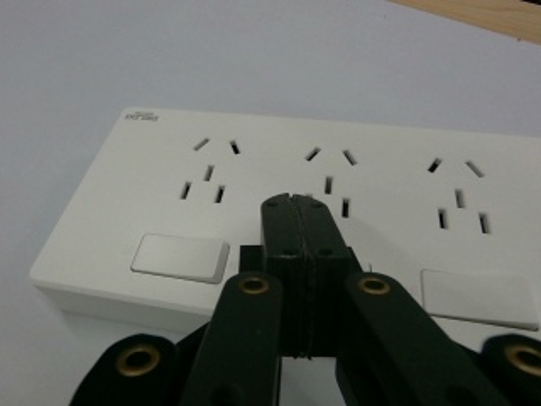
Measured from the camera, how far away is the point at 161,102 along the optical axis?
0.201 m

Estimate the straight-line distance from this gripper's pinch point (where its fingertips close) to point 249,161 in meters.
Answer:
0.036

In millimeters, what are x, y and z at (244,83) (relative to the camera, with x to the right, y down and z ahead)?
(-15, -67, 207)

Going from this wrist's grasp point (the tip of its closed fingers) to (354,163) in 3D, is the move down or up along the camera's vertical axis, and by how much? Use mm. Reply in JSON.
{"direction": "up", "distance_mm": 21}

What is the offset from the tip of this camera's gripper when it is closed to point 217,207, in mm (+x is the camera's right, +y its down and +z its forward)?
(-23, -5, 14)

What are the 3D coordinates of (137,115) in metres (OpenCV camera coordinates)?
(-0.057, -0.038, 0.157)

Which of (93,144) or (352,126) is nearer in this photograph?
(352,126)

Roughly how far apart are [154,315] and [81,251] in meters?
0.032

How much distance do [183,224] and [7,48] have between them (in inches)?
8.72

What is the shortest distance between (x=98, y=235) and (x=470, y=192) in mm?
127

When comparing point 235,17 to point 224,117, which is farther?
point 235,17

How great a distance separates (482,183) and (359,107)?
8.1 centimetres

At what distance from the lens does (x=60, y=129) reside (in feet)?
0.626

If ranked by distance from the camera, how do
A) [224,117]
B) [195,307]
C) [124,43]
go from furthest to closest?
[124,43]
[224,117]
[195,307]

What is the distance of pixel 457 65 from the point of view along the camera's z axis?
8.26 inches

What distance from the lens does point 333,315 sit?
78 millimetres

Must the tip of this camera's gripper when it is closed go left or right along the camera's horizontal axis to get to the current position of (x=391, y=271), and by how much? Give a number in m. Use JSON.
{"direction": "right", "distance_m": 0.031}

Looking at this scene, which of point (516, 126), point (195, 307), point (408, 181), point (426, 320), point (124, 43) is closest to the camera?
point (426, 320)

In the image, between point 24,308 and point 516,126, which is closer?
point 24,308

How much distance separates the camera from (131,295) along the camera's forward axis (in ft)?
0.358

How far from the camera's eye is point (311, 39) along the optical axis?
23.1 cm

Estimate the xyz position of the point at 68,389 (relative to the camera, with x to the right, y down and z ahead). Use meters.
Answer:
(-0.065, 0.060, 0.116)

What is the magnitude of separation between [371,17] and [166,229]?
0.675 ft

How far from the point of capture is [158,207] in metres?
0.128

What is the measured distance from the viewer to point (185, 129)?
0.493 feet

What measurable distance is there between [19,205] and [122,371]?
0.468 ft

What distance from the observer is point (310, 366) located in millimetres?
100
